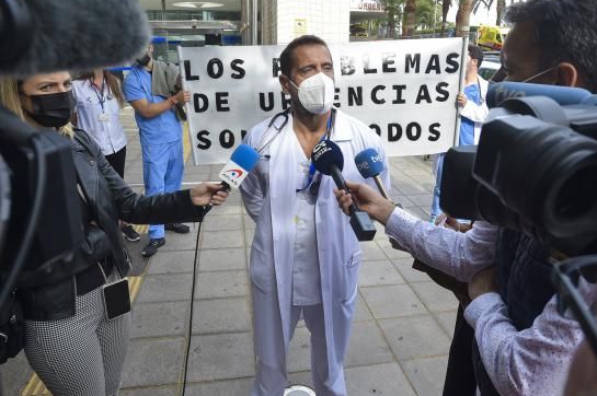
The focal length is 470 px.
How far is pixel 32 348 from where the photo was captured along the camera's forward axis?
159cm

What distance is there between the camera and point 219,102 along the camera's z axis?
3.67 metres

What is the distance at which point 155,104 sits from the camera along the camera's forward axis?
443 centimetres

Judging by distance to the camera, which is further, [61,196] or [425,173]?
[425,173]

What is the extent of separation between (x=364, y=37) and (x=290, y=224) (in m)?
35.3

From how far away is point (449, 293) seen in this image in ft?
12.1

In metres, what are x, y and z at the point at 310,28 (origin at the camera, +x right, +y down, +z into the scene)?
(0.18, -2.51, 6.79)

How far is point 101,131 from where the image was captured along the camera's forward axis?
4.27 meters

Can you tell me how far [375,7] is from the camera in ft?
151

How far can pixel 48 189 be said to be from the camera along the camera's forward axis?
63 cm

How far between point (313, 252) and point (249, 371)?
1.08 metres

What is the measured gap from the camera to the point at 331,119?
232cm

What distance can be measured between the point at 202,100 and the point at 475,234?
2706 millimetres

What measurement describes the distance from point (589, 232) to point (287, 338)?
5.87 ft

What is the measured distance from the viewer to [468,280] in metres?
1.51

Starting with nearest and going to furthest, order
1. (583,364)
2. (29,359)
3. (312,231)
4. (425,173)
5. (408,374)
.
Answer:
1. (583,364)
2. (29,359)
3. (312,231)
4. (408,374)
5. (425,173)

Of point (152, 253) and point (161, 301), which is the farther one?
point (152, 253)

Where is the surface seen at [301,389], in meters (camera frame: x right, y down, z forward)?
(0.02, 1.08, 2.69)

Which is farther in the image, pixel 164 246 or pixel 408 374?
pixel 164 246

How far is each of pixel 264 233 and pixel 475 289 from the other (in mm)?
1064

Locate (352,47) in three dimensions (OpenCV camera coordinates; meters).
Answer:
(0.45, -1.25, 3.81)

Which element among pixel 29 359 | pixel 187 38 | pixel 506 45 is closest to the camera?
pixel 506 45

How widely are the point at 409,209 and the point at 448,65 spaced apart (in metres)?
2.10
